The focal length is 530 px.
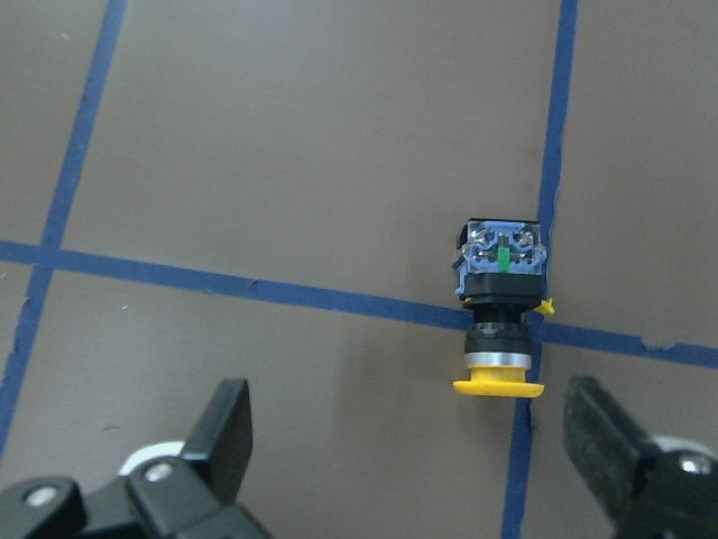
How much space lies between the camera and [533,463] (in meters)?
0.245

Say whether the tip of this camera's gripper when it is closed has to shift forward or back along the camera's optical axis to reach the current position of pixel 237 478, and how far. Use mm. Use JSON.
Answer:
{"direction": "back", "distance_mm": 28}

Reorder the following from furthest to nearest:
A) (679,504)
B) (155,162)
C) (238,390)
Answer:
(155,162) > (238,390) > (679,504)

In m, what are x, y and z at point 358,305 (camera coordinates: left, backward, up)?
(0.005, -0.254, -0.018)

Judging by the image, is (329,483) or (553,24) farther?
(553,24)

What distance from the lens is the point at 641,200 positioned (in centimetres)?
27.0

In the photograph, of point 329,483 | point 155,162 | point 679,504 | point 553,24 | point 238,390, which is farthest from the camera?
point 553,24

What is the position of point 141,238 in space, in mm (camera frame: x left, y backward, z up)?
(110, -255, 14)

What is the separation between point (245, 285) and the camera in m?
0.253

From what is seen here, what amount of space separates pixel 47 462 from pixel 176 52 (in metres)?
0.208

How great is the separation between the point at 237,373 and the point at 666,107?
10.31 inches

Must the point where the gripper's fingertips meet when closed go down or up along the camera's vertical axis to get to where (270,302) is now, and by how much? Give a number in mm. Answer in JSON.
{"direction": "up", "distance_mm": 22}

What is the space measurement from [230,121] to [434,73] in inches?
4.31

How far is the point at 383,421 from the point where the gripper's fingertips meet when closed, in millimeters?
92

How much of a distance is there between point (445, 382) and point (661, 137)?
0.173 meters

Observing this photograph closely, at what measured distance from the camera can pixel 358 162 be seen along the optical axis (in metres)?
0.267

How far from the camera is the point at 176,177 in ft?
0.857

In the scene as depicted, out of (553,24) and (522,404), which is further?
(553,24)

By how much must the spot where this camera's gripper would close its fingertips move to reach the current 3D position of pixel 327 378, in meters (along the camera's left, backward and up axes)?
(0.031, -0.088, -0.014)

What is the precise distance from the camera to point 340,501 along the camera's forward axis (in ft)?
0.780

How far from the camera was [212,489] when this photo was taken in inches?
4.32

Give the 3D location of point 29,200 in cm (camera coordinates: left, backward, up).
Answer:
(16.6, -25.6, 3.3)

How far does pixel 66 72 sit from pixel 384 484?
259 mm

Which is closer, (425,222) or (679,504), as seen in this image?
(679,504)

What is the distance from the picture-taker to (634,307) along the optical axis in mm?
260

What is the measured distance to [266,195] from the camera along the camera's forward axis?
26.1cm

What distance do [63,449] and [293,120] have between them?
0.189m
